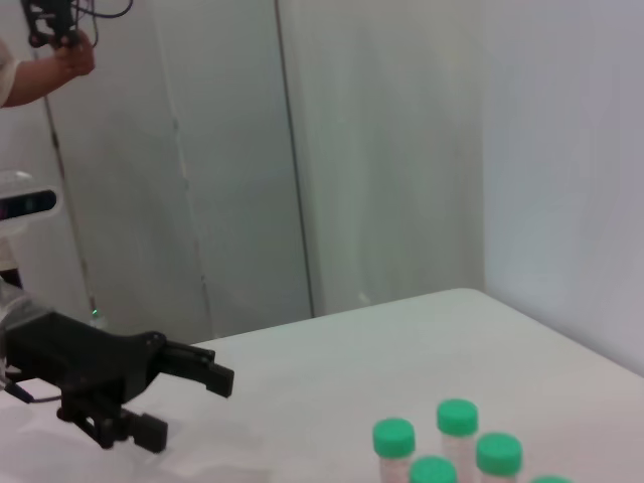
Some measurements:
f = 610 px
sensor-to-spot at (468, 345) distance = 0.683m
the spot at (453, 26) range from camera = 0.921m
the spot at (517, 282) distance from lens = 0.754m
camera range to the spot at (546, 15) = 0.594m
